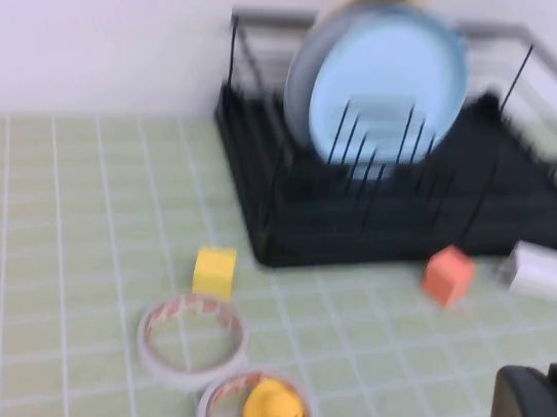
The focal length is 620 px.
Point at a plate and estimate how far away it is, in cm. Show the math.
Position in the image: (387, 92)
Endpoints: (314, 85), (466, 85)
Apparent size = 466 - 314 = 152 px
Real size ≈ 17.8 cm
Distance = focal length · real size / apparent size = 620 · 17.8 / 152 = 72.6 cm
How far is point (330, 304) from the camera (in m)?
0.604
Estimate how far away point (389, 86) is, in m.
0.699
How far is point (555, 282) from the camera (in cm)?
65.2
